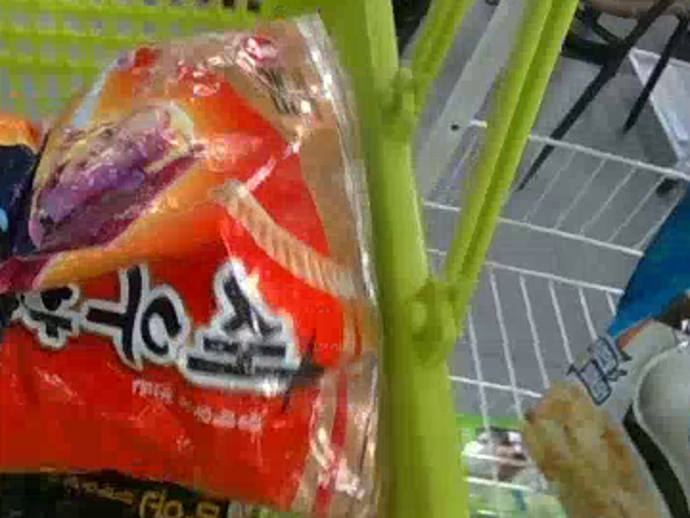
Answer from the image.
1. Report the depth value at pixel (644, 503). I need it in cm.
39.1 cm.
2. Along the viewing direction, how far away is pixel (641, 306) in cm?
44.7 cm.
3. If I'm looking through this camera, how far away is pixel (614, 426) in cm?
41.5 cm.
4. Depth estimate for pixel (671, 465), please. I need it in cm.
38.3 cm.
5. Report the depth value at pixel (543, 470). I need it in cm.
46.3 cm.
